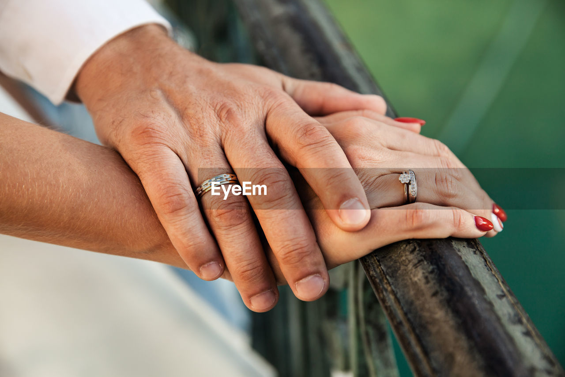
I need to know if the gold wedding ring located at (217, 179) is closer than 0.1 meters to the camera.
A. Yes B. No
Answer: B
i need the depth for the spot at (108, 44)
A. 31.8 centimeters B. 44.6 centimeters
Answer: A
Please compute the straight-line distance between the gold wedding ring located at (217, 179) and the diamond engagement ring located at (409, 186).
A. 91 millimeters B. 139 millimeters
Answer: A
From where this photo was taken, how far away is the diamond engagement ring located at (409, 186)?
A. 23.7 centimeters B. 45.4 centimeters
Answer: A
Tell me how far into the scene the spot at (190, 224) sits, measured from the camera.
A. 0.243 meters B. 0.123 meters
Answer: A
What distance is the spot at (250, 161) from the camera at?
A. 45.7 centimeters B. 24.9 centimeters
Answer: B
